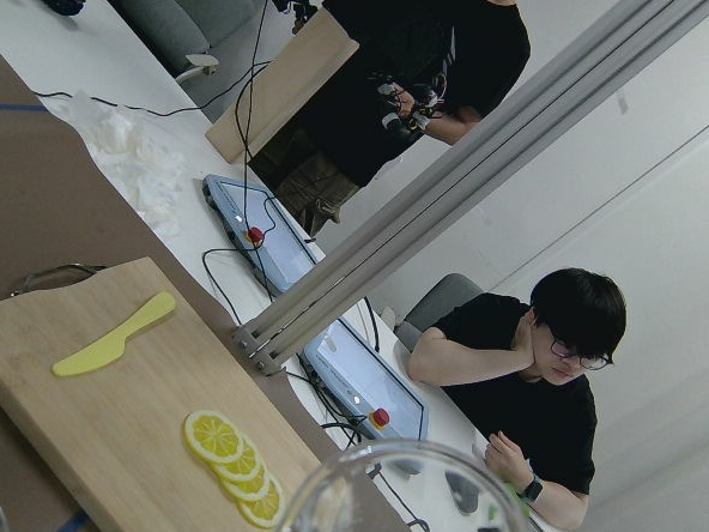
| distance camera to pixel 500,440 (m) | 1.27 |
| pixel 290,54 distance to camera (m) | 1.19 |
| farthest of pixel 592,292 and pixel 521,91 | pixel 592,292 |
